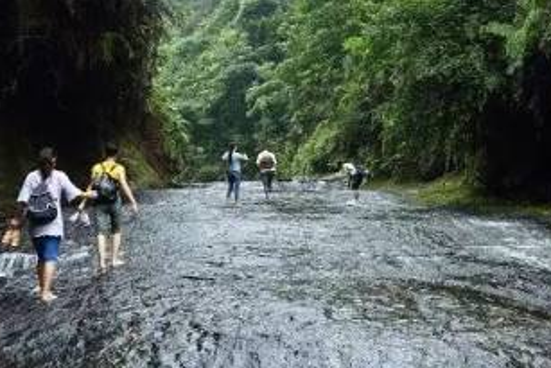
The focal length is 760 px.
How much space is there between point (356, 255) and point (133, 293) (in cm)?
394

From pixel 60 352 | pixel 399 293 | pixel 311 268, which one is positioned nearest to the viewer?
pixel 60 352

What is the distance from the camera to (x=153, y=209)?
2045 centimetres

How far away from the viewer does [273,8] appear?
63.1m

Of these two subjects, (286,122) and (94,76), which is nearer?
(94,76)

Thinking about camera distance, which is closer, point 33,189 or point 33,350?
point 33,350

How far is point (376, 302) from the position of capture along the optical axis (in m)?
9.00

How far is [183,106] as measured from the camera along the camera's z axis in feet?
199

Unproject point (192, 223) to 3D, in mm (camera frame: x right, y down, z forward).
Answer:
(-1841, 887, 17042)

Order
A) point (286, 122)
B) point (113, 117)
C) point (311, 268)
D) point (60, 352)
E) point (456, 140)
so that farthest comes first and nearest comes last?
point (286, 122) → point (113, 117) → point (456, 140) → point (311, 268) → point (60, 352)

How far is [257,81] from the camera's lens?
193 feet

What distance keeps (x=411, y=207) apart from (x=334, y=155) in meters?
21.0

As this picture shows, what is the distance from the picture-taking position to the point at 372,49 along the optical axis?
824 inches

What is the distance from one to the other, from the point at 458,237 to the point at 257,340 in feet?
23.6

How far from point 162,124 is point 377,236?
67.2ft

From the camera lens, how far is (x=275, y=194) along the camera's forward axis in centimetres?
2640

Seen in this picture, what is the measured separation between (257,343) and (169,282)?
3.17 meters

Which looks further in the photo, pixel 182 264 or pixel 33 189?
pixel 182 264

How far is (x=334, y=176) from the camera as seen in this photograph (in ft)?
123

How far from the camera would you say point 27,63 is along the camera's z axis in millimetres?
21245

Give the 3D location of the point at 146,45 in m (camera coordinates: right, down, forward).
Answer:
(-3.83, -4.09, 22.84)

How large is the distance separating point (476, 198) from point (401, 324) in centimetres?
1265

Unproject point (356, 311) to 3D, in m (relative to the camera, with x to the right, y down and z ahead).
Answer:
(0.92, 1.45, 8.60)
